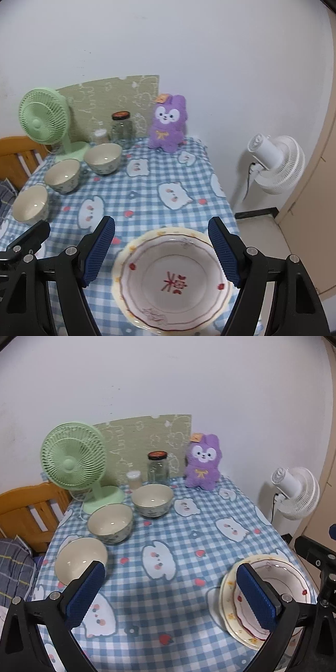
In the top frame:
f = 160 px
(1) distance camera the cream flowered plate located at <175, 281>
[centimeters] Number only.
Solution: 22.2
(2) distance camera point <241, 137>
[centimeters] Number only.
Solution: 73.0
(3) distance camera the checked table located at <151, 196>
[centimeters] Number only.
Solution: 42.2
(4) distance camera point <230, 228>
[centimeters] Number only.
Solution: 34.0
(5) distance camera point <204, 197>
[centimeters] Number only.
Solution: 42.1
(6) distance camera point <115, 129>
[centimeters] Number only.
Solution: 55.8
